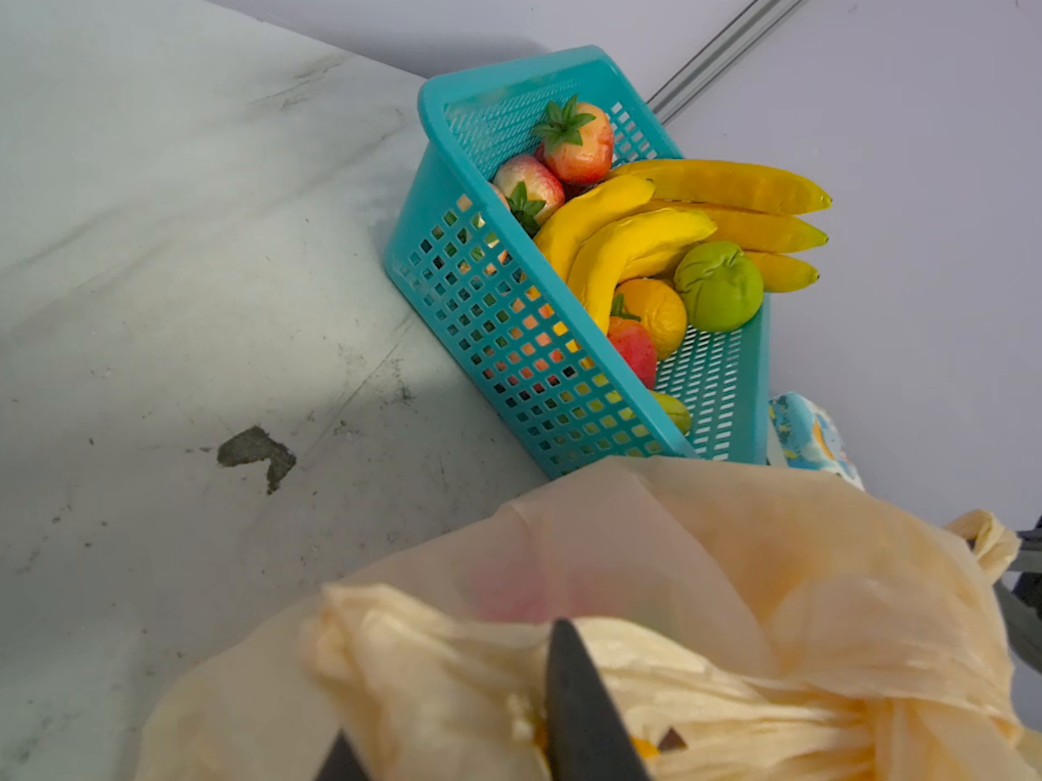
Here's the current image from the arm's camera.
(1) Horizontal position check: is the pink fruit near x=527, y=184 right or left of the green fruit near x=715, y=277 in the image?
(1) left
(2) right
Solution: 1
(2) Which is it for the pink fruit near x=527, y=184 to reach the teal basket near x=466, y=264: farther from the camera, or closer to it?
(1) closer
(2) farther
Solution: 1
(3) i need to know: does the green fruit near x=715, y=277 go farther from the camera or closer to the camera when it's moved to the teal basket near x=466, y=264?
(1) farther
(2) closer
Solution: 2
(4) Is the green fruit near x=715, y=277 more than 93 mm wide?
(1) No
(2) Yes
Solution: 1
